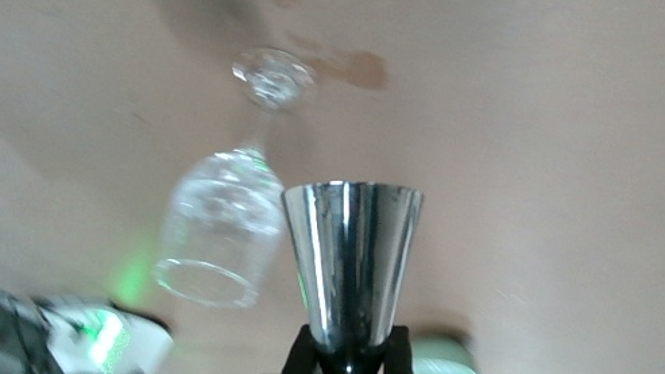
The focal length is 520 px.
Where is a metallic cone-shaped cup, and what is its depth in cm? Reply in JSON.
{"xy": [352, 227], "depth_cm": 13.3}
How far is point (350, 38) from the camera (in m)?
0.409
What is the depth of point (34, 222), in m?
0.695
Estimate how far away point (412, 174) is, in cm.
53.6
